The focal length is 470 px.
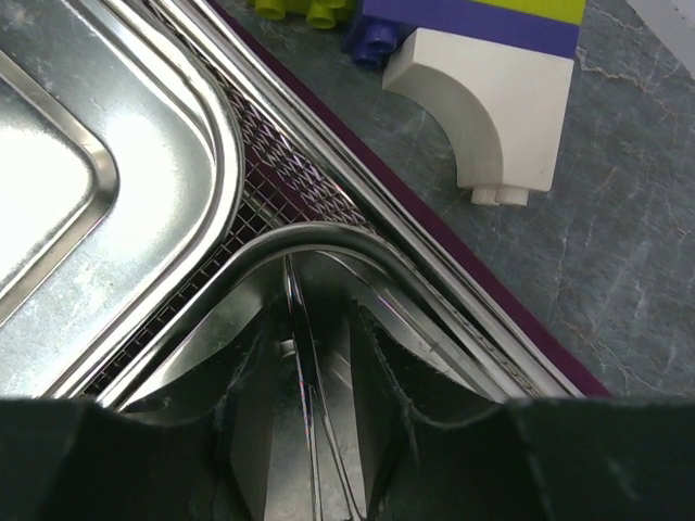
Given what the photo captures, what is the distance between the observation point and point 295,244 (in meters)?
0.109

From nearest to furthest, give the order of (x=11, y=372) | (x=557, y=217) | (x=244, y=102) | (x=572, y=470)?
(x=572, y=470) → (x=244, y=102) → (x=11, y=372) → (x=557, y=217)

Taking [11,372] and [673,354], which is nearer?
[11,372]

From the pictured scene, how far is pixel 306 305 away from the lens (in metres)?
0.153

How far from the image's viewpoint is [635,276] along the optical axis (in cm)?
18.8

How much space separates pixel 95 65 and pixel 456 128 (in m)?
0.113

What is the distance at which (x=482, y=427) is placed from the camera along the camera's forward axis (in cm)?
4.1

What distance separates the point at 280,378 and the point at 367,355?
5.3 centimetres

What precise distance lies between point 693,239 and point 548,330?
6.9 cm

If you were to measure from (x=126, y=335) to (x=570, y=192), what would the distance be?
15.8 cm

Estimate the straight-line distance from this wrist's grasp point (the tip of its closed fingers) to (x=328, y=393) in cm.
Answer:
2.9

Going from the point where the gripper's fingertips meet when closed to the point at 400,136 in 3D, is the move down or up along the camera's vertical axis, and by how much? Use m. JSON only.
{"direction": "up", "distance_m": 0.060}

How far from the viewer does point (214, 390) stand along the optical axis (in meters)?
0.081

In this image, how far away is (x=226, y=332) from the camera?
0.148 meters

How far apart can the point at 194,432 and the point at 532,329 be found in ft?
0.496

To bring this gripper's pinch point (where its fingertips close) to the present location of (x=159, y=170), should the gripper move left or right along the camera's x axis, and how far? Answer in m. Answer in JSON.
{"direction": "left", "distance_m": 0.046}

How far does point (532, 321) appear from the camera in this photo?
18.0cm

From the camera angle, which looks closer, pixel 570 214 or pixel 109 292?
pixel 109 292

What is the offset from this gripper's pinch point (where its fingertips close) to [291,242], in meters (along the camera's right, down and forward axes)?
(-0.002, -0.021, -0.041)

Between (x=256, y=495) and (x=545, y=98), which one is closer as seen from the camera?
(x=256, y=495)

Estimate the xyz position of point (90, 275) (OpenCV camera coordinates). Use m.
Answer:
(-0.079, 0.004, 0.138)

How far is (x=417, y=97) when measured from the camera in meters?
0.156

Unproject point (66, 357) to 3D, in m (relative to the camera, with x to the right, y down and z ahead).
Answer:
(-0.087, 0.030, 0.139)

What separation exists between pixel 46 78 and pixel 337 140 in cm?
9.8

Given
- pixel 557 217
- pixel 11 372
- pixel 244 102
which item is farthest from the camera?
pixel 557 217

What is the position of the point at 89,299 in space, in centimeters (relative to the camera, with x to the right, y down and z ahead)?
(-7.9, 1.2, 13.9)

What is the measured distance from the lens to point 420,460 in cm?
5.8
